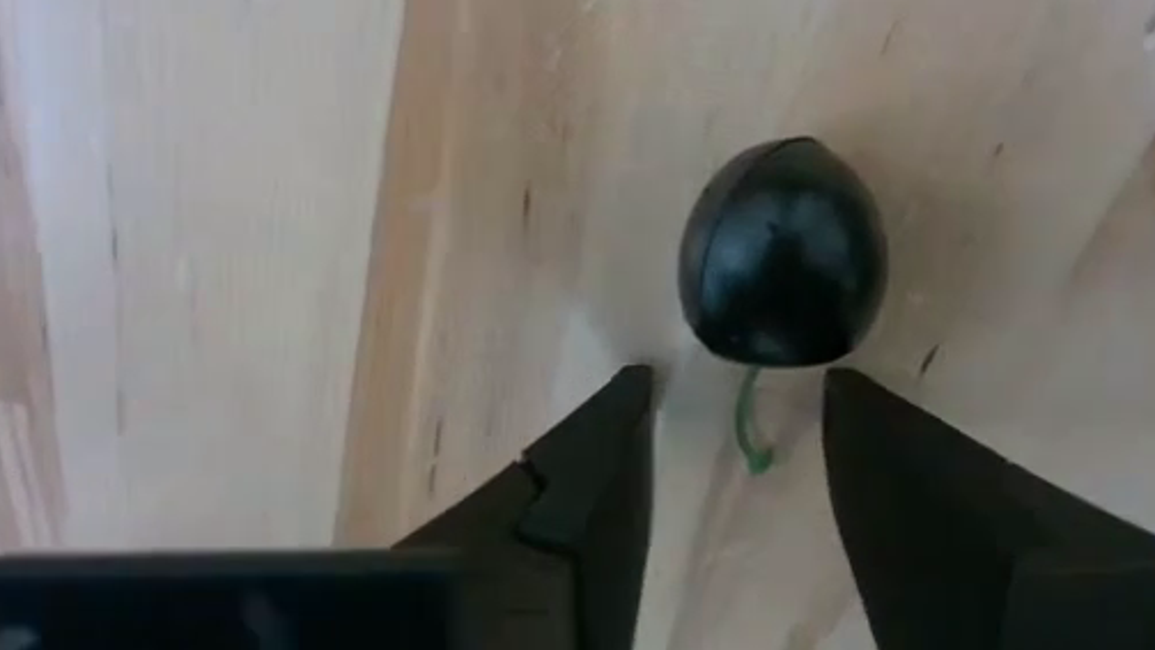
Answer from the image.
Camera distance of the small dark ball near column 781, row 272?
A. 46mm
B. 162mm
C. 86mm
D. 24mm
C.
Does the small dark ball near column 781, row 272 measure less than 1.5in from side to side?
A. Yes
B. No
A.
